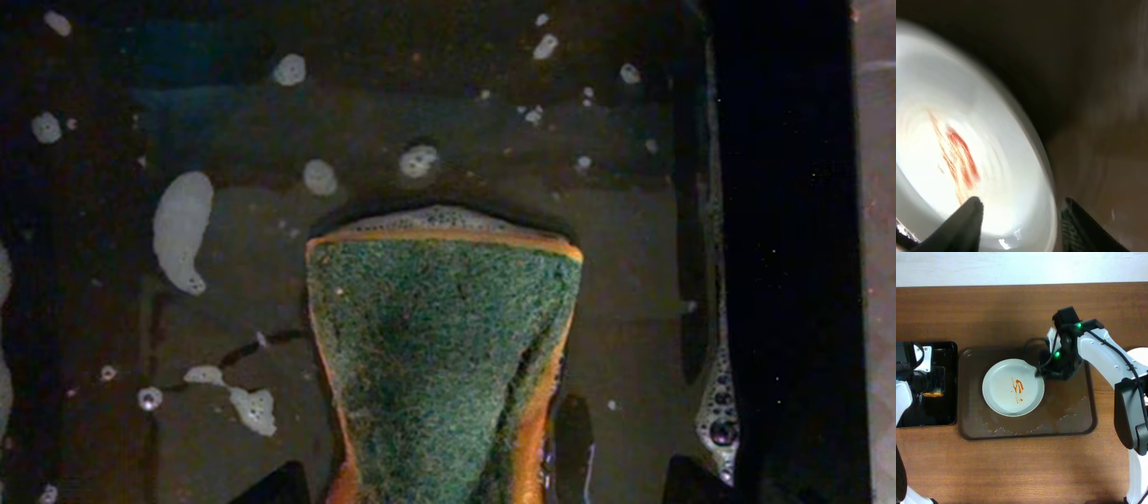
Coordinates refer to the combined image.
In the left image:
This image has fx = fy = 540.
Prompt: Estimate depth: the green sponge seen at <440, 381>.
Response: Approx. 4 in.

